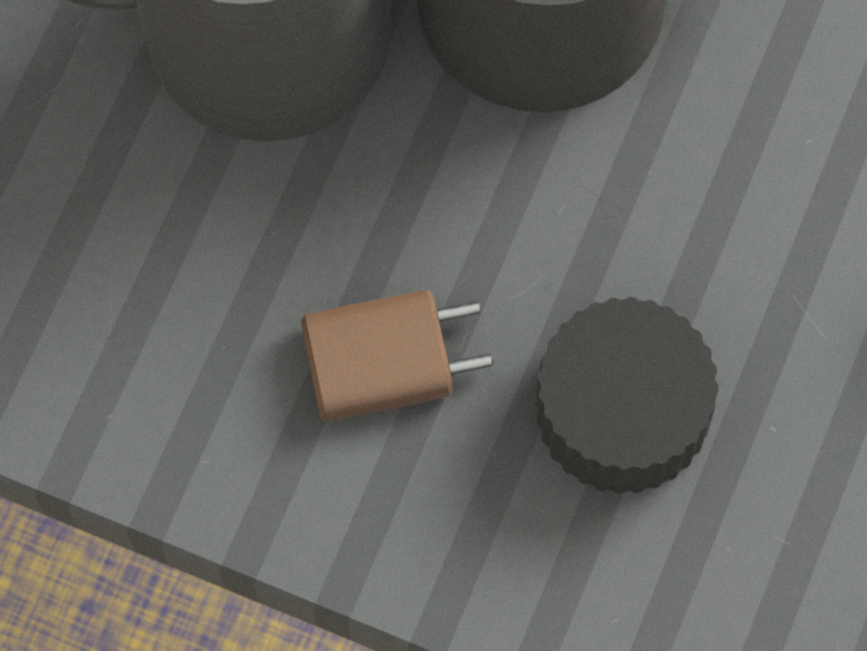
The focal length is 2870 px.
the point at column 782, row 551 to the cap at column 626, row 395 dist - 3 inches.
estimated depth of the charger at column 383, row 354 - 38 inches.
measured depth of the cap at column 626, row 395 - 37 inches.
spatial distance the point at column 360, row 214 to the charger at column 383, row 354 - 2 inches.
the point at column 599, row 355 camera range - 37 inches.
range to the point at column 90, row 277 - 39 inches.
camera range to the point at column 360, row 214 - 39 inches.
